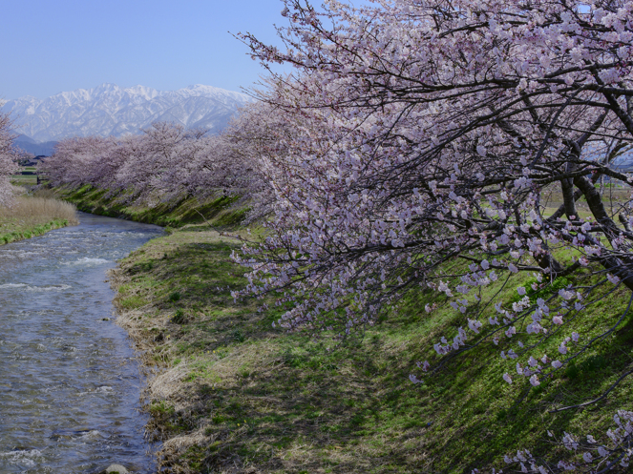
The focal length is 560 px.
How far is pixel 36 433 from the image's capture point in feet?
39.1

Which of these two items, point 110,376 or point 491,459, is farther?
point 110,376

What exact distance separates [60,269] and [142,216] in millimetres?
32631

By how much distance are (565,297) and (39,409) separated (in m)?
12.4

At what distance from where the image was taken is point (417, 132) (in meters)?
8.21

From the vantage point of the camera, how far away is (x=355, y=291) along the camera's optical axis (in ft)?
36.4

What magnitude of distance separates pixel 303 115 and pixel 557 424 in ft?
30.0

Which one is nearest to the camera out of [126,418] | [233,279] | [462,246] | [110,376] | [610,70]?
[610,70]

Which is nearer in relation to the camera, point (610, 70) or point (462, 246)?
point (610, 70)

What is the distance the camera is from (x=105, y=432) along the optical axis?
1229 cm

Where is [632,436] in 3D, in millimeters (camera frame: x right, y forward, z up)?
(3561, 6447, -2258)

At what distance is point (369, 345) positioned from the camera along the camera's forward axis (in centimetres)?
1538

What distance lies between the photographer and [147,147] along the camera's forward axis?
70143 mm

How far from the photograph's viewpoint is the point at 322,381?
13.5 metres

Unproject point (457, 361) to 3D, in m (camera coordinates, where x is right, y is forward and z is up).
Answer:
(3.12, 12.52, -2.78)

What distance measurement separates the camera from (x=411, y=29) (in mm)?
10136

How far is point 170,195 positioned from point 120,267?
25575mm

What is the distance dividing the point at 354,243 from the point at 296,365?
6.20m

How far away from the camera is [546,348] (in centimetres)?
1059

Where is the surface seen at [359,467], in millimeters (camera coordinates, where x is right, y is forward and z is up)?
(759, 9886, -4113)

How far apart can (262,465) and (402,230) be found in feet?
18.0

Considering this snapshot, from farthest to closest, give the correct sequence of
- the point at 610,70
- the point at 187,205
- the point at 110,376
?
the point at 187,205
the point at 110,376
the point at 610,70

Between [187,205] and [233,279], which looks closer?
[233,279]
